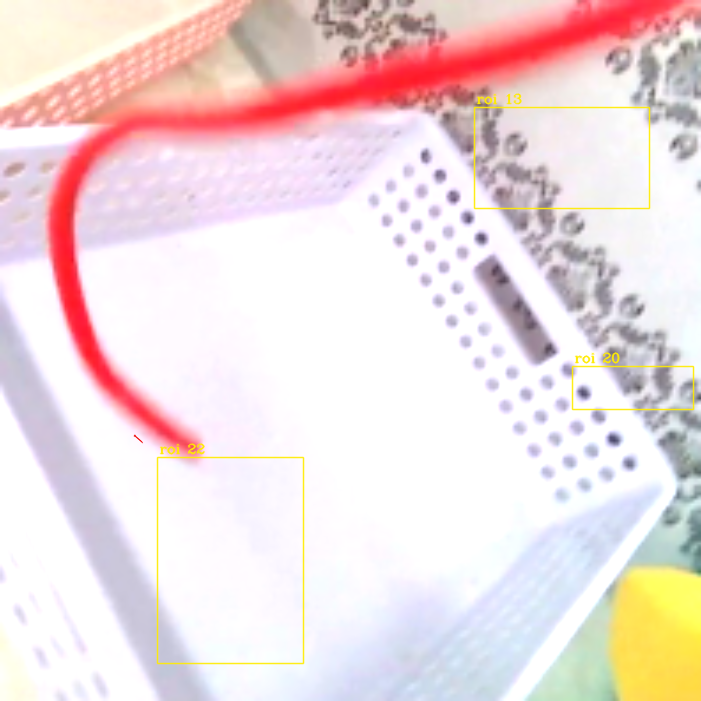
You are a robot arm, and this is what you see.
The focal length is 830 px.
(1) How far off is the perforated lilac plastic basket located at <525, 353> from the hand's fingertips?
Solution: The distance from the fingertips to the perforated lilac plastic basket located at <525, 353> is 404 mm.
